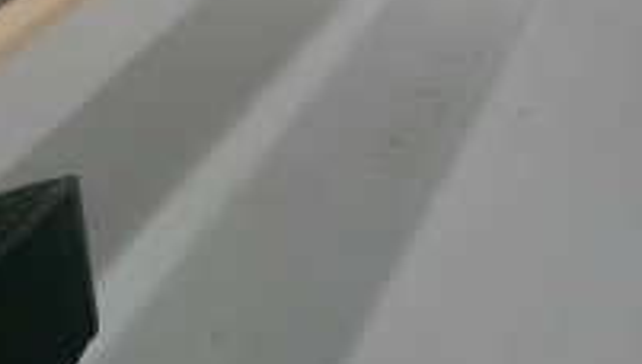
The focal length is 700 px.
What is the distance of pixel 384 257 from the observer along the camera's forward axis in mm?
299

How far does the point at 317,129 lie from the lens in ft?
1.185

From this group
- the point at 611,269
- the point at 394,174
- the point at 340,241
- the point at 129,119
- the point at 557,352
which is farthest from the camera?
the point at 129,119

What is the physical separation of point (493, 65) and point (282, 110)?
12.1cm

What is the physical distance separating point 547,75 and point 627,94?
1.68 inches

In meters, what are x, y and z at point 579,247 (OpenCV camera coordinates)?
(0.110, 0.028, 0.291)

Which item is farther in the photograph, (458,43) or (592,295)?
(458,43)

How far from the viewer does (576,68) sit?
1.229ft

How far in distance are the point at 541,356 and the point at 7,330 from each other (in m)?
0.223

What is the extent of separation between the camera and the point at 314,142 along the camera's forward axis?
1.160 ft

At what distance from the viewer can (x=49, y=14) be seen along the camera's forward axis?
471 millimetres

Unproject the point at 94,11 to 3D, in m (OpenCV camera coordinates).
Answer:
(-0.151, -0.115, 0.467)

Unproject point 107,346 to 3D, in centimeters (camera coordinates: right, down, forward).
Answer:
(-8.5, 6.5, 28.3)

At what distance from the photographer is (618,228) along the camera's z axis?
0.972 feet

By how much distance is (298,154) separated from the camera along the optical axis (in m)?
0.349

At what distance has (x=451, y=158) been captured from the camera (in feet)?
1.103

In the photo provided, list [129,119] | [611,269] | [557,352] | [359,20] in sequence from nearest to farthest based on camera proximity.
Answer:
[557,352]
[611,269]
[129,119]
[359,20]

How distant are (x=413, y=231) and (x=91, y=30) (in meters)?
0.268

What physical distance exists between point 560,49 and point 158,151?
0.756 ft

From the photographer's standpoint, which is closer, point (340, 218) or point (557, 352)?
point (557, 352)

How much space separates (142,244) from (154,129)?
8.0cm

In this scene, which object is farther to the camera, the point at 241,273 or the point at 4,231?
the point at 241,273

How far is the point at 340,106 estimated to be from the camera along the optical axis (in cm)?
37.2
